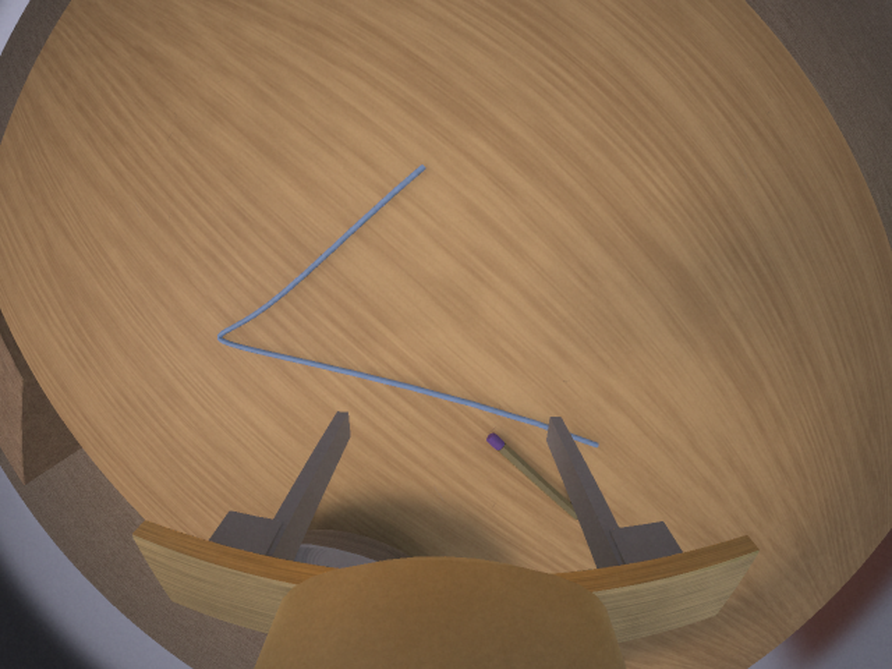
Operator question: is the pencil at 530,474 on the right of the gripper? yes
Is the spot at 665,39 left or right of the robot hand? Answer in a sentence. Measured against the claw, the spot at 665,39 lies right.
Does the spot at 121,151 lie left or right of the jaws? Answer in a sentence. The side of the gripper that the spot at 121,151 is on is the left.
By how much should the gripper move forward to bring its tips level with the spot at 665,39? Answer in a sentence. Depth-wise, along the approach, the spot at 665,39 lies in front of the fingers by 127 millimetres.
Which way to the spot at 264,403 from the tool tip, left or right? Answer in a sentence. Horizontally, the spot at 264,403 is offset from the gripper to the left.
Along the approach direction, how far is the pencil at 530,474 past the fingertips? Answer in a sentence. Along where the gripper points, the separation between its tips and the pencil at 530,474 is 108 millimetres.
